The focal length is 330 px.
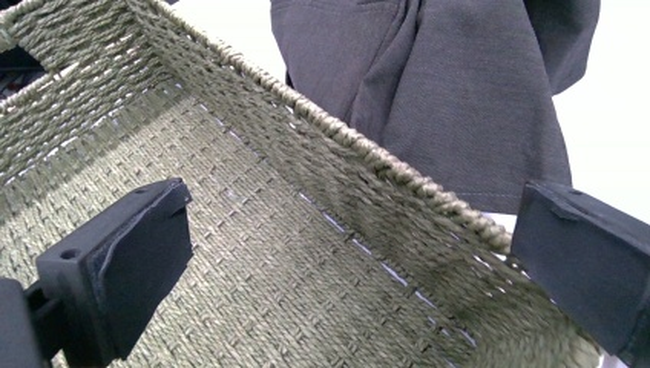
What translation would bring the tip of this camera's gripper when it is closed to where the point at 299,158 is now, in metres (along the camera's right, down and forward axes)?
(-0.026, -0.018, 0.095)

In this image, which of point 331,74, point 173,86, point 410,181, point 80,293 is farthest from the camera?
point 173,86

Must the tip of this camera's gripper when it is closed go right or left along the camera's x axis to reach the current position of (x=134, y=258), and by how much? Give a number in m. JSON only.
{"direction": "left", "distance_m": 0.050}

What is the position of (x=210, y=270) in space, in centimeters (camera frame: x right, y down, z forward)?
(-8.2, 6.2, 23.8)

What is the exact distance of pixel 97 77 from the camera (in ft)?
1.006

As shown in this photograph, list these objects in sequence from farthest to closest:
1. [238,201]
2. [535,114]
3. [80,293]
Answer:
[238,201] → [535,114] → [80,293]

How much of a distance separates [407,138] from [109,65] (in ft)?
0.942

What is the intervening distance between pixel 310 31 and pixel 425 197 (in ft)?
0.581

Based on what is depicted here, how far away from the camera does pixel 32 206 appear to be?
0.289 metres

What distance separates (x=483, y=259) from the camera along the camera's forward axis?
125mm

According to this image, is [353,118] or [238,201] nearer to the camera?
[353,118]

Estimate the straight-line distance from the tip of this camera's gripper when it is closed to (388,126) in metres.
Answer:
0.091

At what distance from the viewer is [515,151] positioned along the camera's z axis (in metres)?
0.182

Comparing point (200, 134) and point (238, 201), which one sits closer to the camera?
point (238, 201)

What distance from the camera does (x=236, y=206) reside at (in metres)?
0.263

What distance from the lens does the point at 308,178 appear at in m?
0.223

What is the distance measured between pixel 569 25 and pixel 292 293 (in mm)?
259

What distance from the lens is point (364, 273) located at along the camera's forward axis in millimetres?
223

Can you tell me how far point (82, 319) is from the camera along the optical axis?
60mm

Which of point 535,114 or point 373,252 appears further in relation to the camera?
point 373,252

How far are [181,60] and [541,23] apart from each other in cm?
26.8

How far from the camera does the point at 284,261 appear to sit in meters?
0.234

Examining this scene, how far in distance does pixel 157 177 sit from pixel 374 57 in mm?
208

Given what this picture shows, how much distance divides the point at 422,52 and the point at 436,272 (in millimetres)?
121

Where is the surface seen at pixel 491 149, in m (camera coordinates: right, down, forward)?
(0.092, -0.019, 0.184)

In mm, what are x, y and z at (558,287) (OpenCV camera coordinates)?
(54, 24, 76)

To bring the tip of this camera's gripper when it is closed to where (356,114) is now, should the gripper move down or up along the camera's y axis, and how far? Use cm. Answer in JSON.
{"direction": "up", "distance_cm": 4.3}
